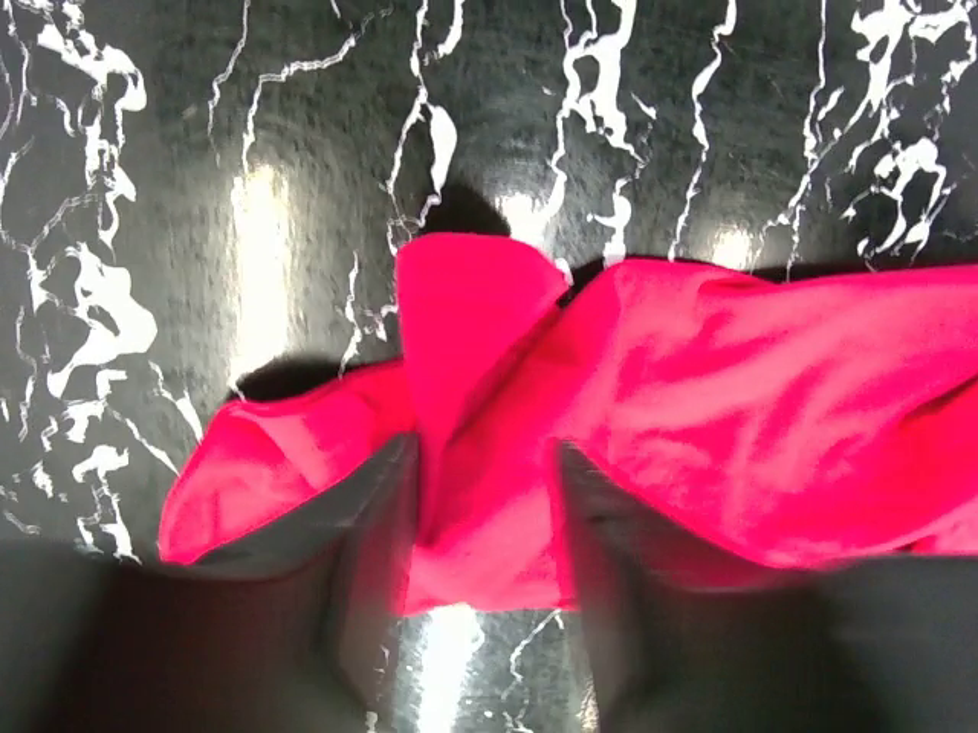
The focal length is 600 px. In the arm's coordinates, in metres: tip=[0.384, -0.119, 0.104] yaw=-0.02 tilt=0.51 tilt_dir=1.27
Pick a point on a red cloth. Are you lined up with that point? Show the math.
Red cloth: pixel (792, 420)
Where the gripper would land: (476, 422)
Gap right in the image: about 0.140 m
Gap up in the image: about -0.036 m
Image right, in the arm's axes = (cos(yaw), sin(yaw)) = (cos(-0.02), sin(-0.02)) = (1.000, -0.020)
Image up, in the arm's axes = (-sin(yaw), cos(yaw)) = (0.020, 1.000)
Move = gap right * image right + gap up * image up = 0.140 * (1.000, -0.020) + (-0.036) * (0.020, 1.000) = (0.139, -0.039) m
Target = tip + move = (0.384, -0.119) + (0.139, -0.039) = (0.523, -0.158) m
Distance to move = sqrt(0.139^2 + (-0.039)^2) = 0.144 m
Lined up (within 0.02 m)? 0.144 >= 0.02, so no
